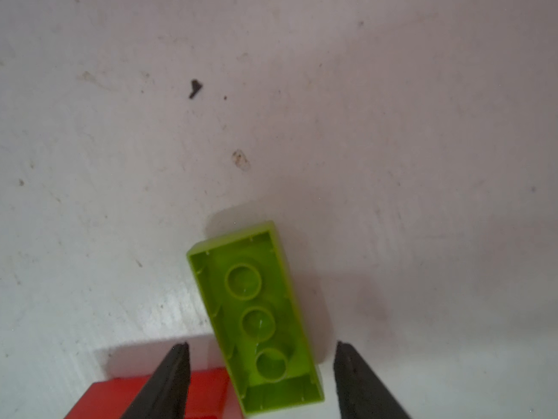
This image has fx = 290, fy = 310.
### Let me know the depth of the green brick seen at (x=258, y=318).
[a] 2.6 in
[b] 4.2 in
[b] 4.2 in

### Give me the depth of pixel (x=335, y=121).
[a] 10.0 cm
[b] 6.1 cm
[a] 10.0 cm

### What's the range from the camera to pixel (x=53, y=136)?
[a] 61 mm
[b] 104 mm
[b] 104 mm

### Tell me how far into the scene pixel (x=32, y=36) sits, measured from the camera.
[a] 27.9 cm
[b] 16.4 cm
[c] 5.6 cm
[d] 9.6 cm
[d] 9.6 cm

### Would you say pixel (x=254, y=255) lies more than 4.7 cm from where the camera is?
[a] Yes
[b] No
[a] Yes

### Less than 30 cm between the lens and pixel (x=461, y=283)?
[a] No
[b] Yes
[b] Yes

